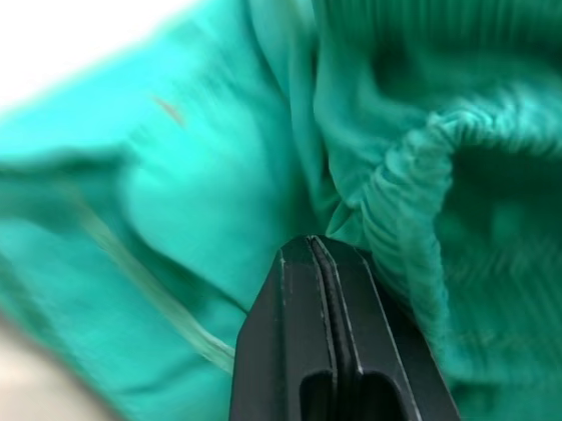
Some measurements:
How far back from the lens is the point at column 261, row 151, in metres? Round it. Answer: Depth: 0.11 metres.
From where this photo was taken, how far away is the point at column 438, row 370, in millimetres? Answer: Approximately 58 millimetres.
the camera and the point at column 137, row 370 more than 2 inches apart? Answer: Yep.
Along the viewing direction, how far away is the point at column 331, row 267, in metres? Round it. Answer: It's 0.07 metres away.
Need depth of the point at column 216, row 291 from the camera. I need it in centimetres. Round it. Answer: It's about 9 centimetres away.
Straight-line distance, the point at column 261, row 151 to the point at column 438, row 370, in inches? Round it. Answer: Just about 3 inches.
